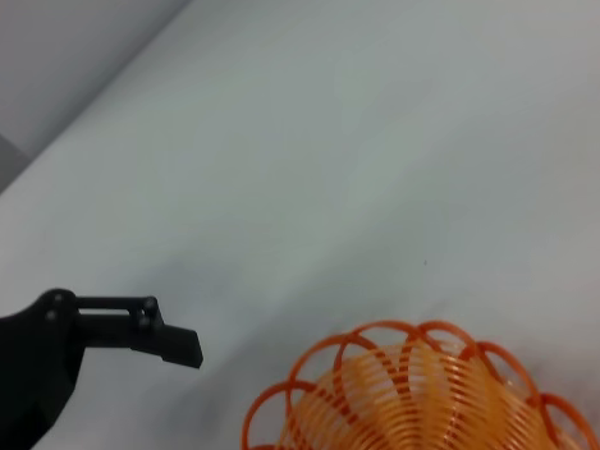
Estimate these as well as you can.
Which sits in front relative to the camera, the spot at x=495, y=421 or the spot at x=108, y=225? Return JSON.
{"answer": "spot at x=495, y=421"}
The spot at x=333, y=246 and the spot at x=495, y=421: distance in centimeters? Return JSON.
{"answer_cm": 14.9}
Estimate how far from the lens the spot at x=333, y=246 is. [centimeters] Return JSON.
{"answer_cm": 41.8}
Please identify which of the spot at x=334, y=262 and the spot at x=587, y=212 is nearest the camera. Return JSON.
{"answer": "spot at x=587, y=212"}
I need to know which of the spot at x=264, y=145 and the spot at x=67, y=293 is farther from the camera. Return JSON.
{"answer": "spot at x=264, y=145"}
